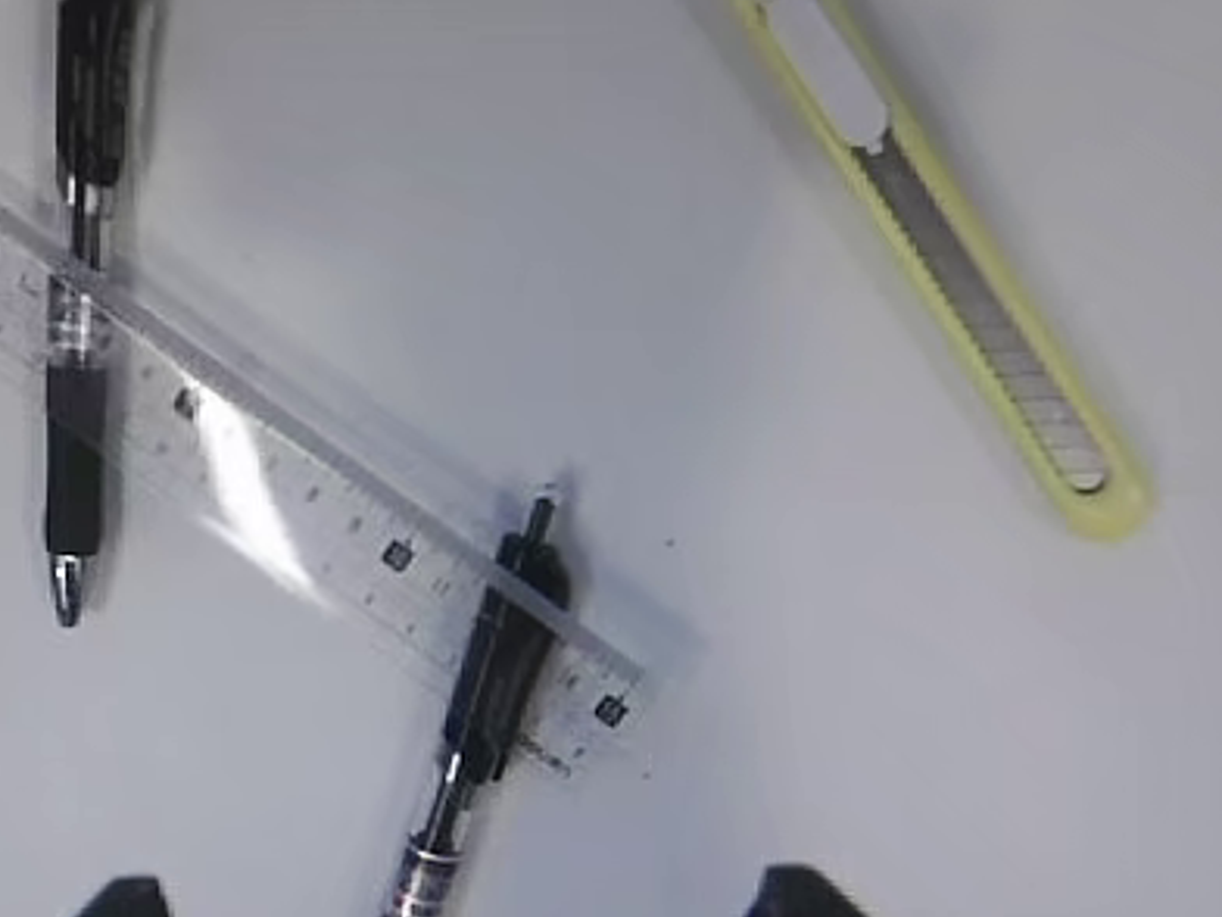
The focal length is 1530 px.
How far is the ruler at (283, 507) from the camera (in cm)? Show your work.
Real size: about 3.2 cm
Endpoints: (247, 558), (342, 426)
Size in the image = sqrt((342 - 247)^2 + (558 - 426)^2) = 163 px
Distance from the camera = focal length * real size / size in the image = 1530 * 3.2 / 163 = 30.0 cm
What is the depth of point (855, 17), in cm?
26.3
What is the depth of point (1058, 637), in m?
0.28
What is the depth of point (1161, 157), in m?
0.26
